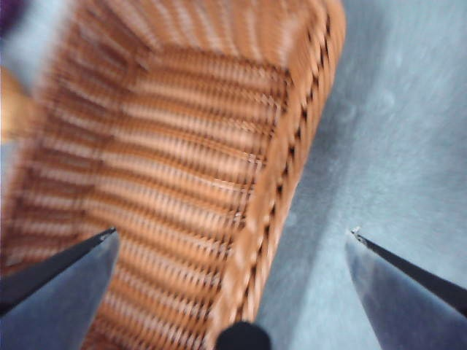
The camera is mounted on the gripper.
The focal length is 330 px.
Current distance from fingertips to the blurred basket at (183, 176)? About 12.6 cm
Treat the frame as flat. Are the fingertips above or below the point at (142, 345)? Above
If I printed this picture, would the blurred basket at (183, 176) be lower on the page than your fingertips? No
